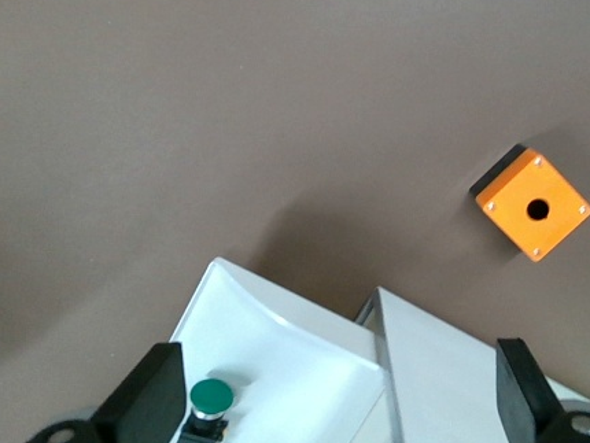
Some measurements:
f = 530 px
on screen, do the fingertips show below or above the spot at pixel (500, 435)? Above
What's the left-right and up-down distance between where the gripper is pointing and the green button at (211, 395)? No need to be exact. 132 millimeters left / 188 millimeters down
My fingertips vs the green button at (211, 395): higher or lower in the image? Higher
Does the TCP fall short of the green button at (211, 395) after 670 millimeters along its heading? No
